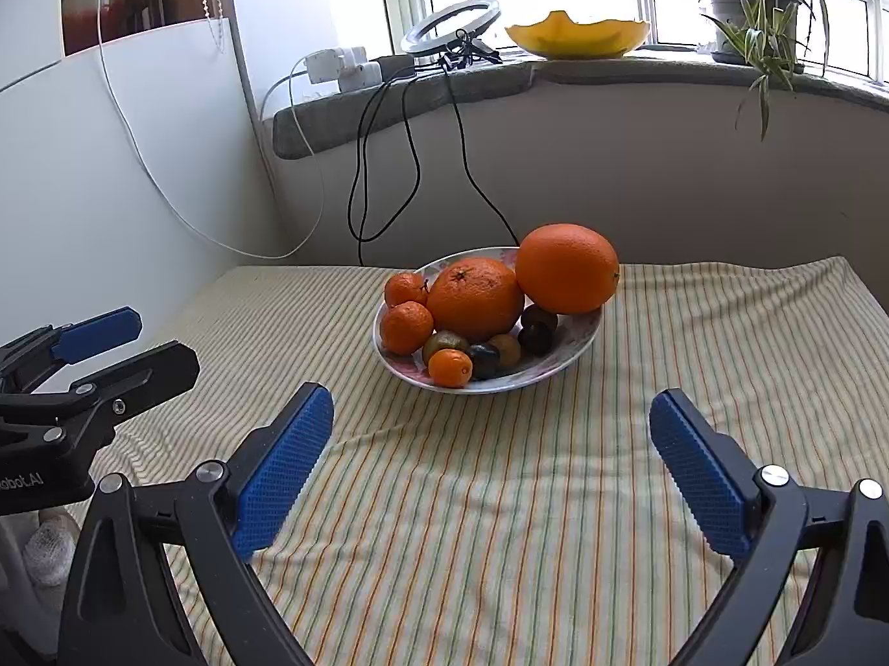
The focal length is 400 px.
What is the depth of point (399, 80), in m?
0.493
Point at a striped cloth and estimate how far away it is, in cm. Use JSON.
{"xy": [505, 551], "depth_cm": 17.3}
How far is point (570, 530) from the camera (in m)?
0.178
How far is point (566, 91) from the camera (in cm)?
43.4
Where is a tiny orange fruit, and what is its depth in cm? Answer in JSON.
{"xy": [408, 326], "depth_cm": 26.9}
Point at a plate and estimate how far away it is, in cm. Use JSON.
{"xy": [574, 334], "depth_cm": 28.3}
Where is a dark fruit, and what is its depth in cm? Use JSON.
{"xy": [534, 337], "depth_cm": 28.6}
